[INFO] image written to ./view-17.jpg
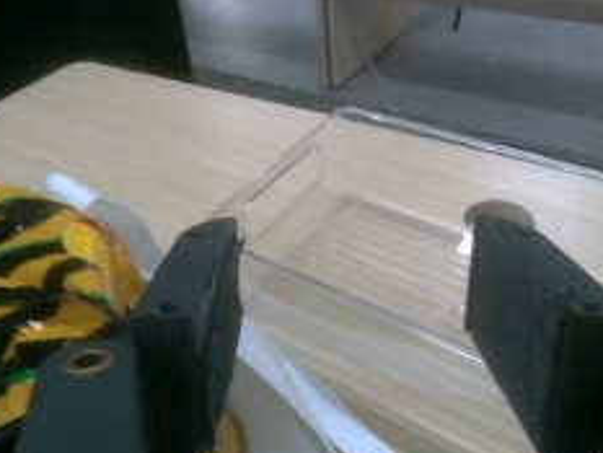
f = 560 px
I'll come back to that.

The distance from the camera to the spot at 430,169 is 47 centimeters.
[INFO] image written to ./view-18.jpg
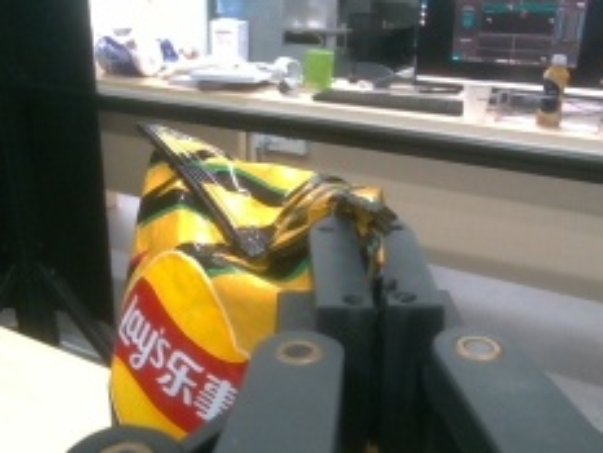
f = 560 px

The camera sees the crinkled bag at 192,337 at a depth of 12 centimeters.
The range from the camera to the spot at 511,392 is 6 centimeters.
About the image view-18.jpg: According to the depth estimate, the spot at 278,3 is 441 centimeters from the camera.
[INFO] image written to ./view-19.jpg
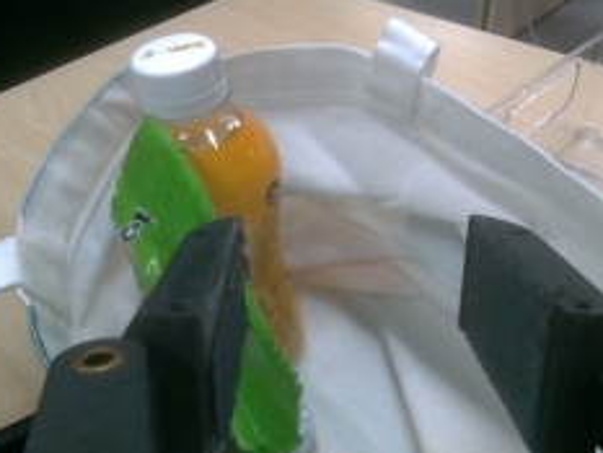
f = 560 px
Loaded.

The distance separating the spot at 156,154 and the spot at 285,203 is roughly 12 centimeters.
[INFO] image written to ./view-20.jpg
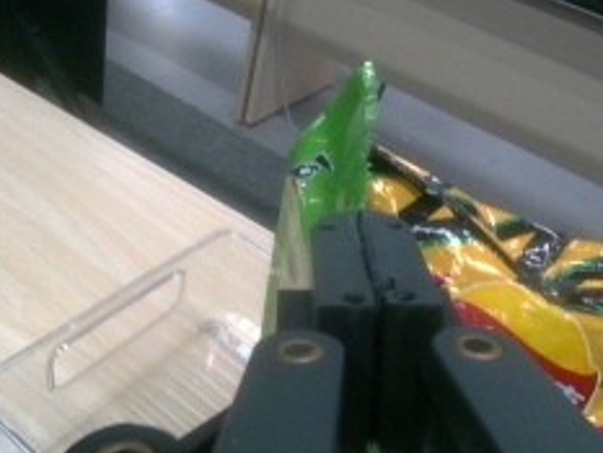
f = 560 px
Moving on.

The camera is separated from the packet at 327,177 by 15 centimeters.
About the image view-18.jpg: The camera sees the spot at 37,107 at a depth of 139 centimeters.
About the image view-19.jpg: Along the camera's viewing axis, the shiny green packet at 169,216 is 16 centimeters out.
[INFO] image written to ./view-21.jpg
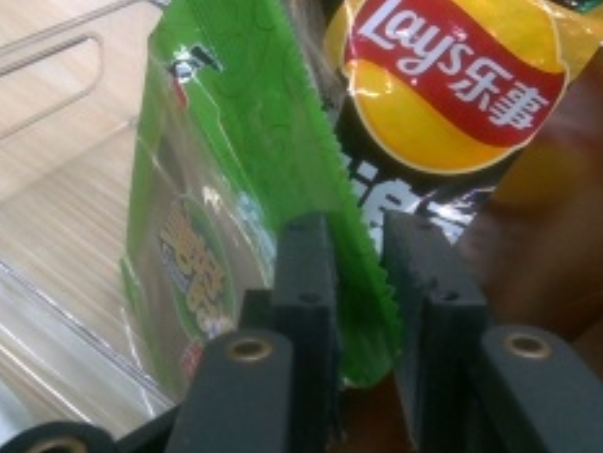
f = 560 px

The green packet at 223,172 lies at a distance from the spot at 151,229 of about 6 centimeters.
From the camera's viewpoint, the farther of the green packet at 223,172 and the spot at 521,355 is the green packet at 223,172.
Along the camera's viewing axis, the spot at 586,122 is 9 centimeters out.
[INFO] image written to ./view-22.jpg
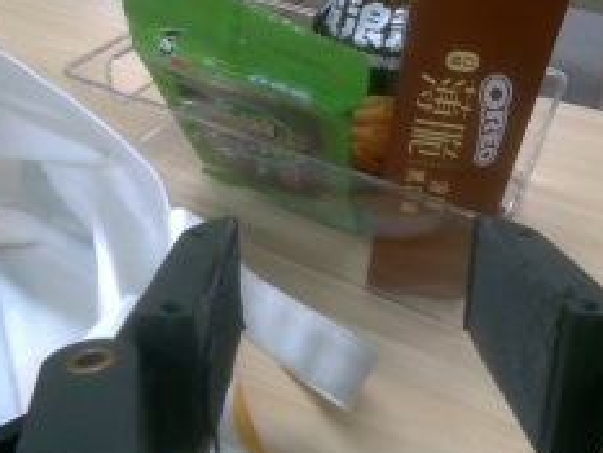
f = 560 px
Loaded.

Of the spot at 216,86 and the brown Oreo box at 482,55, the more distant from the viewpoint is the spot at 216,86.
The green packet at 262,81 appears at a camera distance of 23 centimeters.
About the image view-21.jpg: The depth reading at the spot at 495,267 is 9 centimeters.
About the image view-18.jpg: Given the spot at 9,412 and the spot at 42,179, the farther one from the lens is the spot at 42,179.
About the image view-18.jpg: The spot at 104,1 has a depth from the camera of 205 centimeters.
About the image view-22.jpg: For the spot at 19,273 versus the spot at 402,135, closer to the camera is the spot at 402,135.
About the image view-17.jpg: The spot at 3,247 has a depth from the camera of 15 centimeters.
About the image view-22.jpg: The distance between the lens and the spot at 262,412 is 25 centimeters.
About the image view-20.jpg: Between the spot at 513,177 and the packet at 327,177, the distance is 200 centimeters.
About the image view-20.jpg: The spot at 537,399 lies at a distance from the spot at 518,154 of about 226 centimeters.
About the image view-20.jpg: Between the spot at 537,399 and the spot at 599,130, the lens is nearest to the spot at 537,399.
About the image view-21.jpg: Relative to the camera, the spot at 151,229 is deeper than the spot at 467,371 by 11 centimeters.
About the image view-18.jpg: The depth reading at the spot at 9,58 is 135 centimeters.
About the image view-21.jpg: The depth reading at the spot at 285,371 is 6 centimeters.
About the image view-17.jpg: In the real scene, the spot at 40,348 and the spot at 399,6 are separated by 215 centimeters, point to point.
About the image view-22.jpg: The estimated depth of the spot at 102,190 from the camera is 26 centimeters.
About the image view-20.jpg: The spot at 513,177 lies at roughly 200 centimeters from the camera.
